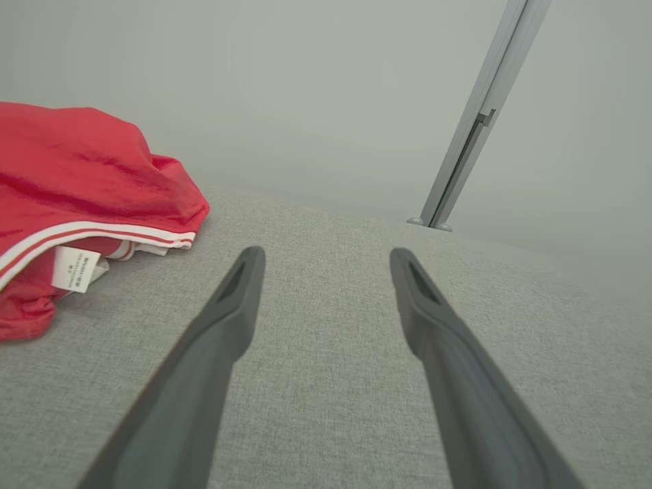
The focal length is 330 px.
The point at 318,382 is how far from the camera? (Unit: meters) Around 0.22 metres.
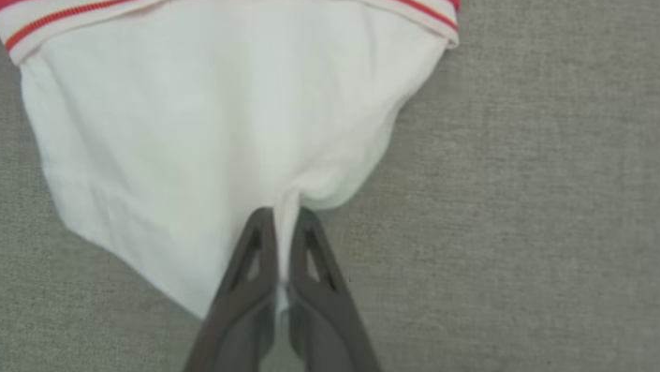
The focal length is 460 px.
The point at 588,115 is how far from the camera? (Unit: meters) Around 0.17 metres.
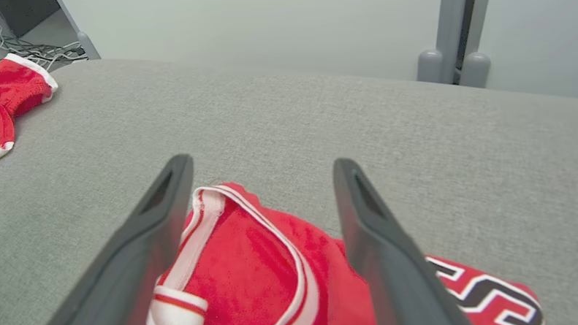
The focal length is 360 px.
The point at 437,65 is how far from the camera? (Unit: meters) Around 0.63 metres.
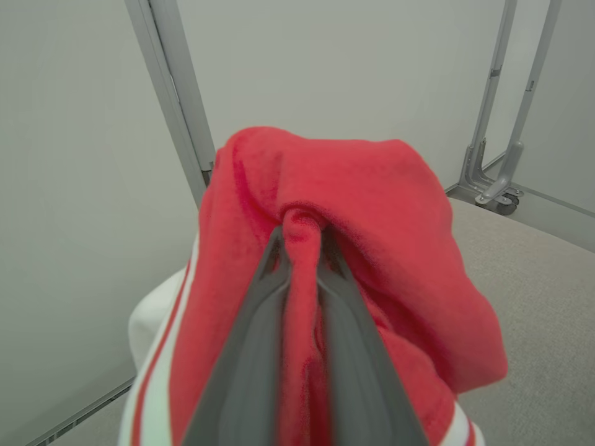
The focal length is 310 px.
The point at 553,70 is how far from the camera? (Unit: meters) Around 0.71 metres.
